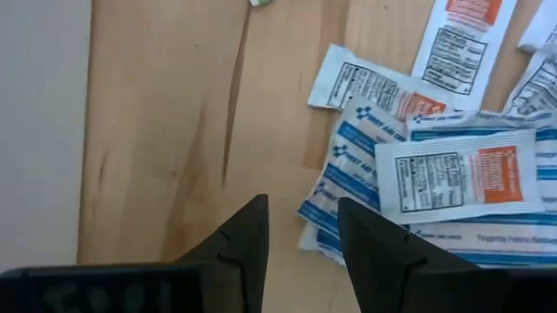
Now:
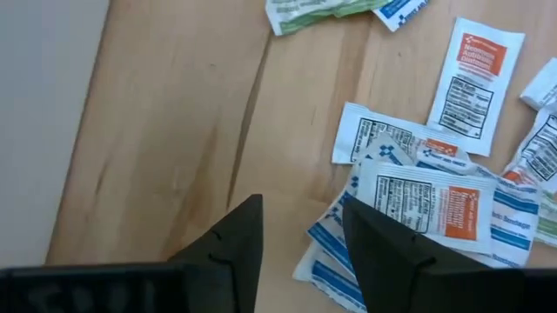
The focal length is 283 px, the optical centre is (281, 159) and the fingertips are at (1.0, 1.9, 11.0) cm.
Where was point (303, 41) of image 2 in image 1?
[282, 7]
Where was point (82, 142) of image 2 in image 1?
[89, 136]
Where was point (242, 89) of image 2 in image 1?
[227, 63]
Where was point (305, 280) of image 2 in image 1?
[311, 249]
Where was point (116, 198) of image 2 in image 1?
[118, 185]
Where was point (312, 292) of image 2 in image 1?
[319, 261]
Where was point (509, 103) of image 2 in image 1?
[505, 54]
